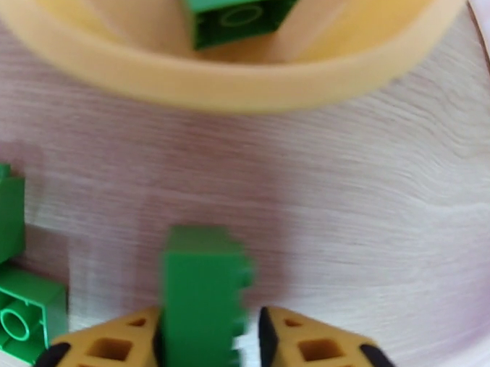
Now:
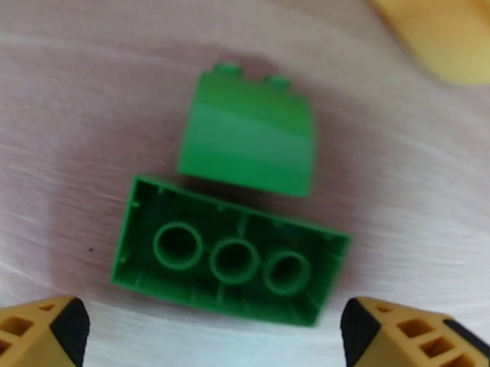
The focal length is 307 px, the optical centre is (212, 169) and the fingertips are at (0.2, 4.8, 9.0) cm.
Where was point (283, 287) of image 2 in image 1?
[18, 333]
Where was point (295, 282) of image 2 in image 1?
[24, 332]
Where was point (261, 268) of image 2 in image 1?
out of view
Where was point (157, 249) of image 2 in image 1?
out of view
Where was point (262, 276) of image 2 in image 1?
[1, 323]
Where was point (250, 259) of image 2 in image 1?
out of view
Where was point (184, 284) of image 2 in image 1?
out of view
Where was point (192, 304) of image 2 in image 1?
out of view
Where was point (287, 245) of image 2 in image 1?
[13, 302]
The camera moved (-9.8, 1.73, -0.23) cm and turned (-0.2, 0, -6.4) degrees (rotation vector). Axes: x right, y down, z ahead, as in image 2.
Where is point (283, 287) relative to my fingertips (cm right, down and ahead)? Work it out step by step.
Match in image 1: (18, 333)
Lens distortion: too large to triangulate
Depth ~ 8.2 cm
Right of the camera ~ 2.1 cm
Down from the camera ~ 3.4 cm
From the fingertips = (right, down, depth) - fingertips = (2.1, 3.4, 8.2) - (0.2, 4.8, 9.0) = (1.9, -1.4, -0.8) cm
Is that point where the fingertips would close? maybe
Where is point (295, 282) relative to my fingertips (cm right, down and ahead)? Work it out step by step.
Match in image 1: (24, 332)
Lens distortion: too large to triangulate
Depth ~ 8.2 cm
Right of the camera ~ 2.4 cm
Down from the camera ~ 3.3 cm
From the fingertips = (right, down, depth) - fingertips = (2.4, 3.3, 8.2) - (0.2, 4.8, 9.0) = (2.2, -1.5, -0.8) cm
Is that point where the fingertips would close? maybe
